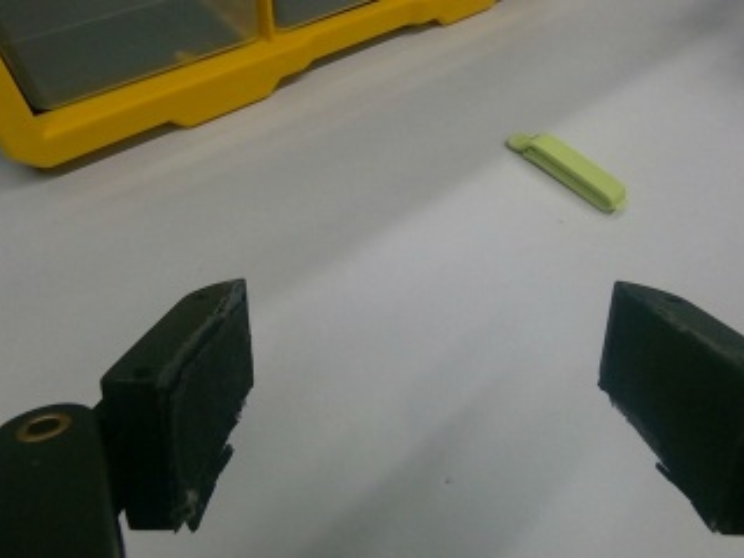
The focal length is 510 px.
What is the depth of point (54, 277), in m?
0.20
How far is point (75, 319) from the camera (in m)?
0.19
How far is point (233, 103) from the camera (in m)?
0.27
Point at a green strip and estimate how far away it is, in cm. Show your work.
Pixel: (568, 170)
Edges: (522, 135), (623, 205)
Span in pixels = sqrt((623 - 522)**2 + (205 - 135)**2) = 123 px
True span ~ 6.3 cm
Depth = focal length * true span / span in pixels = 510 * 6.3 / 123 = 26.1 cm
